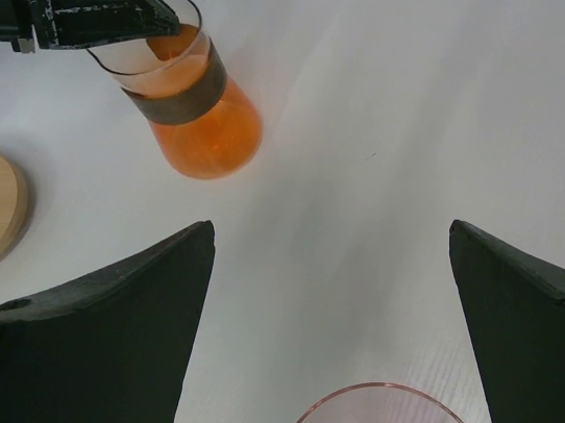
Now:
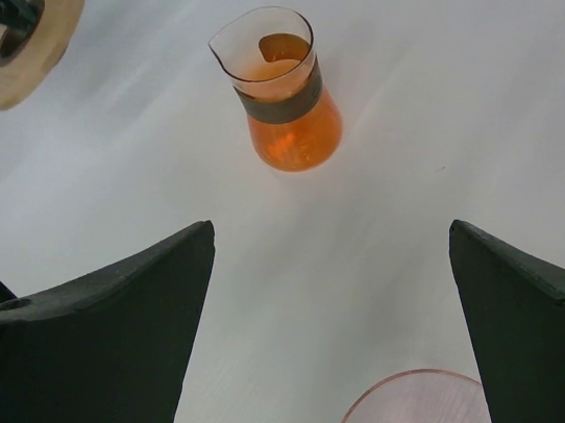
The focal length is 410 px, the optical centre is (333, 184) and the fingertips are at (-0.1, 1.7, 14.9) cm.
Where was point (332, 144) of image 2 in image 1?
[252, 142]
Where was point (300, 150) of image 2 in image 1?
[214, 151]
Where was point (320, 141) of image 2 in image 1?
[236, 139]
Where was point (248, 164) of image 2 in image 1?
[162, 175]
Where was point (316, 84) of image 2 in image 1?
[217, 73]
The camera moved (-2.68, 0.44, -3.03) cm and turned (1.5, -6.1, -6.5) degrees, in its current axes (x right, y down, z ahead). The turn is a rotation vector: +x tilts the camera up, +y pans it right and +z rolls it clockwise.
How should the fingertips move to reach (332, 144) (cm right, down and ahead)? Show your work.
In image 1: (252, 142)
Lens distortion: small
With the camera's turn undone = (252, 142) rotated by (-1.5, 6.1, 6.5) degrees = (301, 147)
Shift in x = 301 - 332 = -31 px
Pixels from centre = 301 - 333 = -32 px
Depth = (focal length * move right - pixels from centre * move ahead) / shift = (410 * (-2.68) - (-32) * (-3.03)) / (-31) = (-1098.8 - 96.96) / (-31) = -1195.76 / (-31) = 38.6 cm
Right of the camera = (x - centre x) * depth / focal length = (332 - 333) * 38.6 / 410 = -0.1 cm
Down from the camera = (y - centre y) * depth / focal length = (144 - 184) * 38.6 / 410 = -3.8 cm
From the fingertips = (right, down, depth) - fingertips = (-0.1, -3.8, 38.6) - (-0.1, 1.7, 14.9) = (0.0, -5.5, 23.7) cm
Would closing now pinch that exact spot? no
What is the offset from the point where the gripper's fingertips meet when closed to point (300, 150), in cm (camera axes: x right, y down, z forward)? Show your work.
In image 1: (214, 151)
Lens distortion: small
With the camera's turn undone = (214, 151) rotated by (-1.5, 6.1, 6.5) degrees = (264, 152)
Shift in x = 264 - 300 = -36 px
Pixels from centre = 264 - 333 = -69 px
Depth = (focal length * move right - pixels from centre * move ahead) / shift = (410 * (-2.68) - (-69) * (-3.03)) / (-36) = (-1098.8 - 209.07) / (-36) = -1307.87 / (-36) = 36.3 cm
Right of the camera = (x - centre x) * depth / focal length = (300 - 333) * 36.3 / 410 = -2.9 cm
Down from the camera = (y - centre y) * depth / focal length = (150 - 184) * 36.3 / 410 = -3.0 cm
From the fingertips = (right, down, depth) - fingertips = (-2.9, -3.0, 36.3) - (-0.1, 1.7, 14.9) = (-2.8, -4.7, 21.4) cm
Would closing now pinch that exact spot? no
